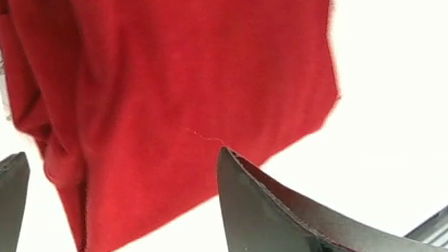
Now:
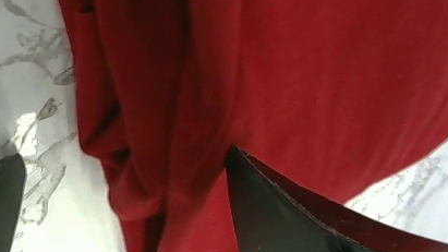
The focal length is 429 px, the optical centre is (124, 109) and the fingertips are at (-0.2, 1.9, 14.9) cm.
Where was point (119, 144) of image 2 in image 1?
[42, 120]
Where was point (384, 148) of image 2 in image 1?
[273, 117]
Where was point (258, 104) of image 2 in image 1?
[148, 79]
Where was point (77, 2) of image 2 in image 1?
out of view
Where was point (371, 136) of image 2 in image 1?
[260, 106]
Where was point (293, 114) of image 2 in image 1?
[181, 86]
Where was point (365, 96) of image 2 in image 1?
[249, 73]
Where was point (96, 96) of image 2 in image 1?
[23, 82]
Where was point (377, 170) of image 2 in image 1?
[274, 136]
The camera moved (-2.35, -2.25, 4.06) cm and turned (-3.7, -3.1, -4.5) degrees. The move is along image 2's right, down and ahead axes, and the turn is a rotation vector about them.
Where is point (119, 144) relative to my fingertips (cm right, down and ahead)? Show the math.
Match in image 1: (42, 120)
Lens distortion: small
Corrected for the turn = (42, 120) rotated by (3.7, 3.1, 4.5) degrees = (66, 87)
Shift in y = 87 − 144 = -57 px
Pixels from centre = 87 − 109 = -22 px
Depth = (focal length × move down − pixels from centre × move ahead) / shift = (429 × (-2.25) − (-22) × 4.06) / (-57) = (-965.25 − (-89.32)) / (-57) = -875.93 / (-57) = 15.4 cm
Right of the camera = (x − centre x) × depth / focal length = (119 − 124) × 15.4 / 429 = -0.2 cm
Down from the camera = (y − centre y) × depth / focal length = (144 − 109) × 15.4 / 429 = 1.3 cm
Offset = (right, down, depth) − fingertips = (-0.2, 1.3, 15.4) − (-0.2, 1.9, 14.9) = (0.0, -0.6, 0.5) cm
Between the fingers? maybe
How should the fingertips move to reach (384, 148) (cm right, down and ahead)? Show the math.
Match in image 1: (273, 117)
Lens distortion: small
Corrected for the turn = (273, 117) rotated by (3.7, 3.1, 4.5) degrees = (299, 102)
Shift in x = 299 − 384 = -85 px
Pixels from centre = 299 − 124 = 175 px
Depth = (focal length × move right − pixels from centre × move ahead) / shift = (429 × (-2.35) − 175 × 4.06) / (-85) = (-1008.15 − 710.5) / (-85) = -1718.65 / (-85) = 20.2 cm
Right of the camera ≈ 12.4 cm
Down from the camera ≈ 1.9 cm
Offset = (right, down, depth) − fingertips = (12.4, 1.9, 20.2) − (-0.2, 1.9, 14.9) = (12.6, 0.0, 5.3) cm
Between the fingers? no
